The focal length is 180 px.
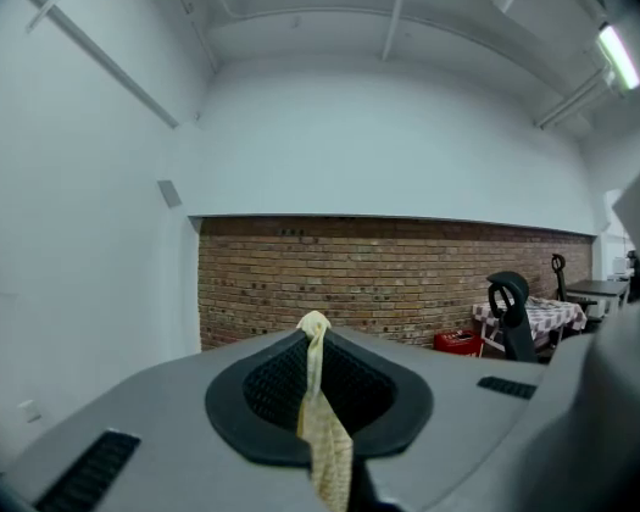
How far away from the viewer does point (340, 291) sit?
122.2 cm

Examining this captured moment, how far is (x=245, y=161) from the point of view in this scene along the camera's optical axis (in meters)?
1.102

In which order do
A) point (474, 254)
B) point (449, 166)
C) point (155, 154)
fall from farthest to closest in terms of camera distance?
point (474, 254)
point (449, 166)
point (155, 154)

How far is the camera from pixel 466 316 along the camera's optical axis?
1201 millimetres

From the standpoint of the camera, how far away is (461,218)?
1.095m

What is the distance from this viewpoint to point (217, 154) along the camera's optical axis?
110.3cm

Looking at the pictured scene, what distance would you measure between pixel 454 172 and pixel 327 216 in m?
0.990

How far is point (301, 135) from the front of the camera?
110.0 cm

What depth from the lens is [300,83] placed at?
1102 mm

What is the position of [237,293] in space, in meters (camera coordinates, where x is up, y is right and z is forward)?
(-0.270, -0.585, 1.231)

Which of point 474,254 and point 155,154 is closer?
point 155,154

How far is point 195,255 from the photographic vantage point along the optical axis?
121.6 cm

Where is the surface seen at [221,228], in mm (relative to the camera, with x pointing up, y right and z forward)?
(197, -727, 1243)

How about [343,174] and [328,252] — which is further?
[328,252]

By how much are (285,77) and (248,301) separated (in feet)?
5.908

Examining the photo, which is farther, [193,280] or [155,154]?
[193,280]

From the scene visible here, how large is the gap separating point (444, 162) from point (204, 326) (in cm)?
215.4

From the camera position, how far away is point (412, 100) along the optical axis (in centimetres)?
109.8

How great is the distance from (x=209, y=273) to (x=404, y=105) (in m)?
1.969

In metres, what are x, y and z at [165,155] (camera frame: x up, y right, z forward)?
(0.672, -1.049, 0.909)

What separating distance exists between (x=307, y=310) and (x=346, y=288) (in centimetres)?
30.1

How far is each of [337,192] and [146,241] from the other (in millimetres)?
1244

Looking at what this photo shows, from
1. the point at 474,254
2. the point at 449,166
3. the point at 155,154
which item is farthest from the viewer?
the point at 474,254
